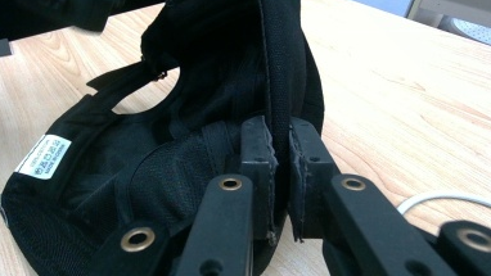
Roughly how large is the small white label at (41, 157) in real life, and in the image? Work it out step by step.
True size ≈ 3.1 cm
Opposite edges: (32, 175), (55, 135)
Size in pixels = √((55 - 32)² + (175 - 135)²) = 46 px
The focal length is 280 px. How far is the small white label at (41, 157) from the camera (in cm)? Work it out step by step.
Distance = focal length · true size / size in pixels = 280 · 3.1 / 46 = 18.9 cm
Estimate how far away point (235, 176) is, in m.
0.07
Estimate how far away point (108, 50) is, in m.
0.36
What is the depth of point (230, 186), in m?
0.07
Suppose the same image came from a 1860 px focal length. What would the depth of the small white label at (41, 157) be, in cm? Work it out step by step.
Distance = focal length · true size / size in pixels = 1860 · 3.1 / 46 = 125.3 cm
